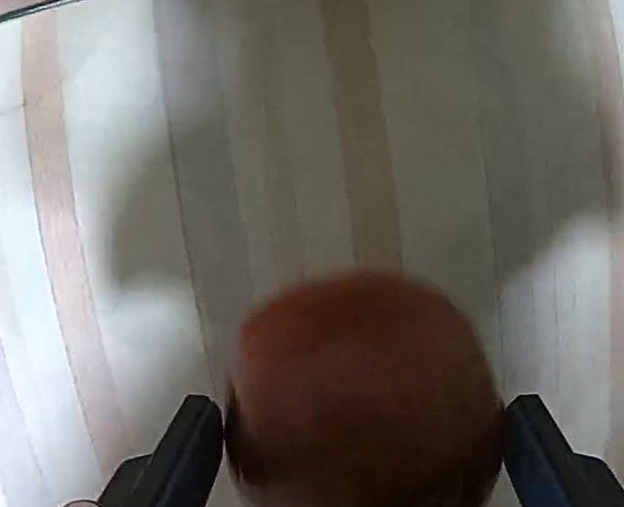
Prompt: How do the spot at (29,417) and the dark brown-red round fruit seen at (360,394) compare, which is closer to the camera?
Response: the dark brown-red round fruit seen at (360,394)

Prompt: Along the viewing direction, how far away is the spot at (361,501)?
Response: ~9.0 cm

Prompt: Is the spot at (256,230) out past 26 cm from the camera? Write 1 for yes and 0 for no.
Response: 0

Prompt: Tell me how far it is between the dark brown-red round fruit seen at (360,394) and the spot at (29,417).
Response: ~10.9 cm

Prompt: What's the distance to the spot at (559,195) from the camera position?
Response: ~15.5 cm

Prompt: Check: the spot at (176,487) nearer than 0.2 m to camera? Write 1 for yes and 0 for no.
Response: 1

